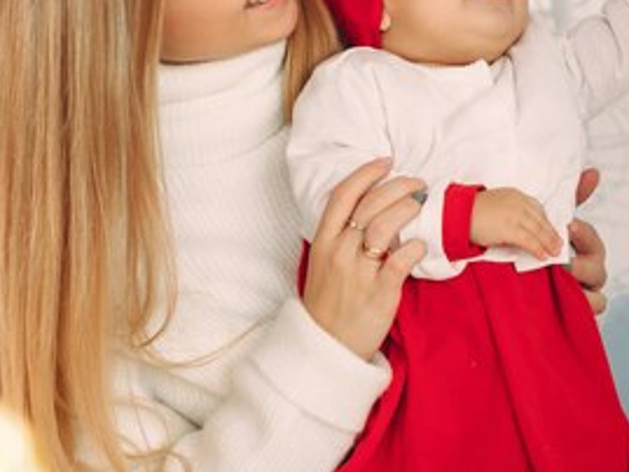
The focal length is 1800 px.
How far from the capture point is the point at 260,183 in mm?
1501

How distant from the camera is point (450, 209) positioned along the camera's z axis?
1.31 meters

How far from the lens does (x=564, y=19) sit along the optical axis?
2.05 m

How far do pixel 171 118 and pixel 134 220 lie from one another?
0.10 m

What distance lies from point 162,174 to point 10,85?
0.47ft

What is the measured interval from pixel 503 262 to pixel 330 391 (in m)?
0.16

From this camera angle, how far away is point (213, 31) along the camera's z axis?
1458 mm

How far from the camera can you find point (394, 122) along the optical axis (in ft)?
4.60

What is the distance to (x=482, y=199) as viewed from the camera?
1.31 meters

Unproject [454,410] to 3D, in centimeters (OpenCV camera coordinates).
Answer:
(10, 13, 134)

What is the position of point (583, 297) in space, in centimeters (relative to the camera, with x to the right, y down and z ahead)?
(21, 5, 141)

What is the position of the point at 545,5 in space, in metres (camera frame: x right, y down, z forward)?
(0.29, -0.29, 2.29)

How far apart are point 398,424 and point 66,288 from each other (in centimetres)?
29

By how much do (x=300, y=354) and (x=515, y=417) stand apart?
17 cm

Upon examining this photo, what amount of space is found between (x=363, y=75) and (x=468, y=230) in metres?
0.17

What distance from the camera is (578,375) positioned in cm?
138

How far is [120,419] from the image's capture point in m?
1.45

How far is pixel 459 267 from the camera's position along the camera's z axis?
4.43ft
